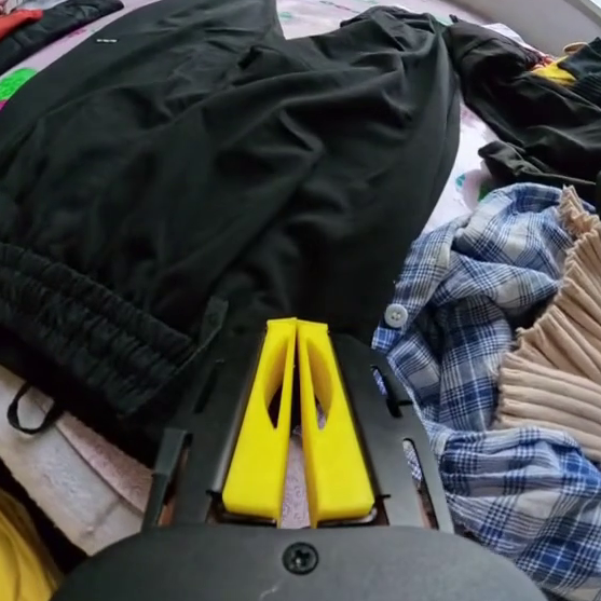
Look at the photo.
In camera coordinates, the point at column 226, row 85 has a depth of 0.28 meters.
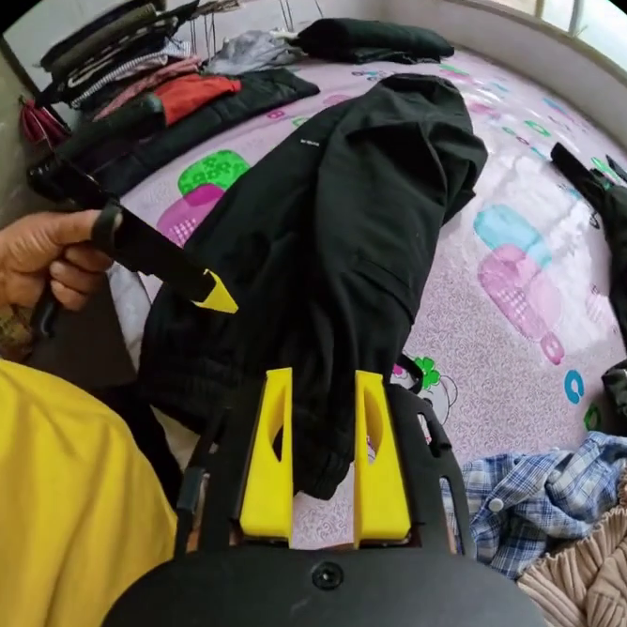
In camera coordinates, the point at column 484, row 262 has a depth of 0.34 meters.
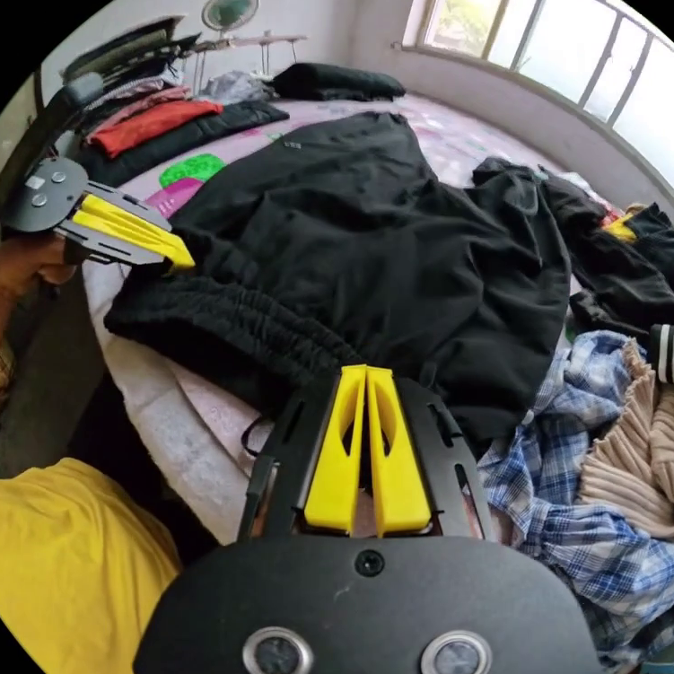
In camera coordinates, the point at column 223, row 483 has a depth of 0.17 meters.
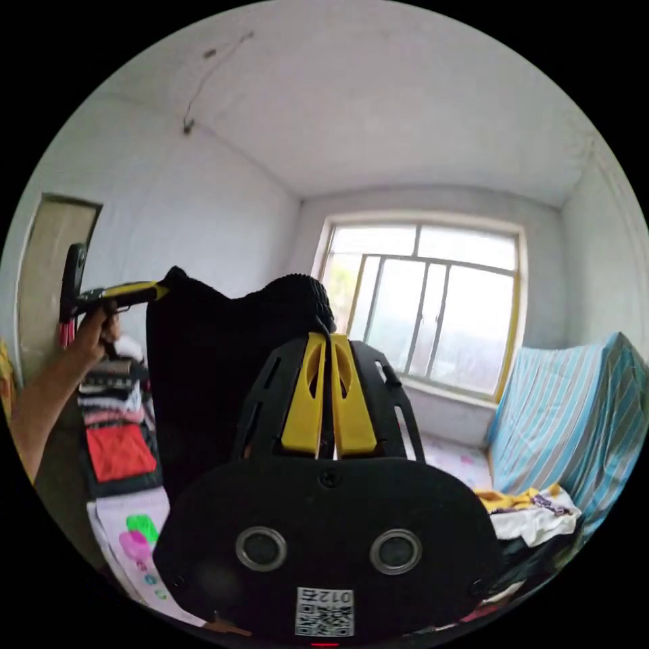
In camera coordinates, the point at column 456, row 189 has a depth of 1.56 meters.
